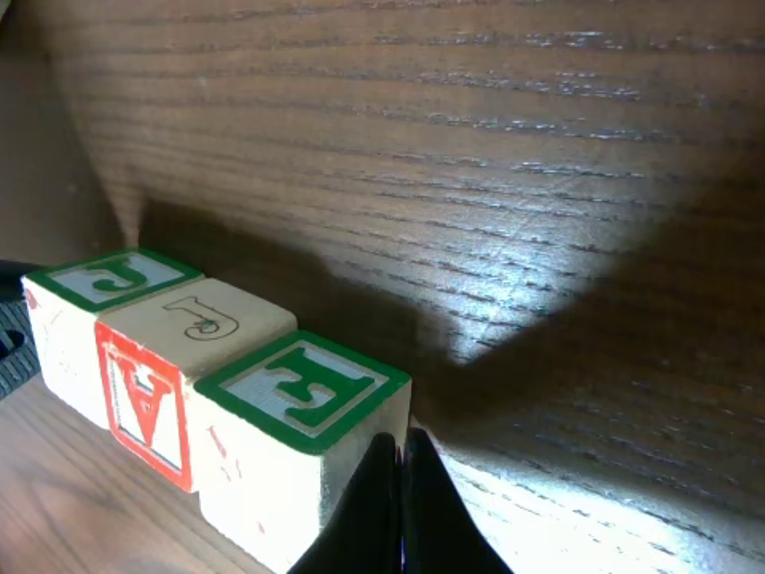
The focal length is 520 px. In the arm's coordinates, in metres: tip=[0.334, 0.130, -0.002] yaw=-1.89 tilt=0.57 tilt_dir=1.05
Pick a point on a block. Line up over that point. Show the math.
Block: pixel (294, 407)
Spot straight below the gripper: (421, 442)
Error right in the image ≈ -0.013 m
Error up in the image ≈ 0.016 m
Image right, in the arm's axes = (cos(yaw), sin(yaw)) = (cos(-1.89), sin(-1.89)) = (-0.314, -0.949)
Image up, in the arm's axes = (-sin(yaw), cos(yaw)) = (0.949, -0.314)
Move = error right × image right + error up × image up = -0.013 × (-0.314, -0.949) + 0.016 × (0.949, -0.314) = (0.019, 0.007) m
Target = tip + move = (0.334, 0.130) + (0.019, 0.007) = (0.353, 0.137) m
Distance to move = √(0.019² + 0.007²) = 0.02025 m
Already lined up (within 0.02 m)? 0.02025 ≥ 0.02, so no
